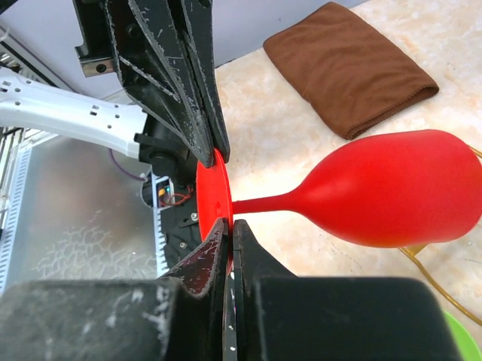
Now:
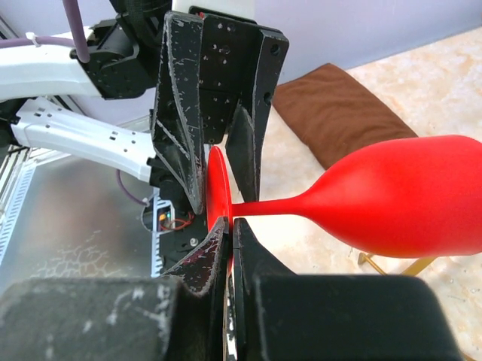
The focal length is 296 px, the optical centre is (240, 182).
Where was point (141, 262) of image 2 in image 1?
[145, 240]
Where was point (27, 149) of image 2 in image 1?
[21, 129]
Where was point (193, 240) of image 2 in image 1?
[194, 215]
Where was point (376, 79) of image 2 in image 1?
[386, 16]
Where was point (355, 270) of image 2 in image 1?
hidden
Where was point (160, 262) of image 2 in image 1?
[163, 239]
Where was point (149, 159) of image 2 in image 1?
[136, 134]
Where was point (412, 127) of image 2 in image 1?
[428, 71]
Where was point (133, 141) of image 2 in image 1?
[117, 116]
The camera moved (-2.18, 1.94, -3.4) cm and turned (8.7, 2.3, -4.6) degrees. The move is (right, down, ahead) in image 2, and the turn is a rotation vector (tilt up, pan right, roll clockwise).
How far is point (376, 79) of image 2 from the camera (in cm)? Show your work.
In image 1: (386, 16)
Lens distortion: small
Without the rotation = (386, 16) rotated by (-8.7, -2.3, 4.6) degrees = (373, 84)
Shift in y = 84 - 79 = 5 px, too small to triangulate
Estimated depth ≈ 63.1 cm
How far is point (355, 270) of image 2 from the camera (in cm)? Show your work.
In image 1: hidden, so can't triangulate
Estimated depth ≈ 41.9 cm
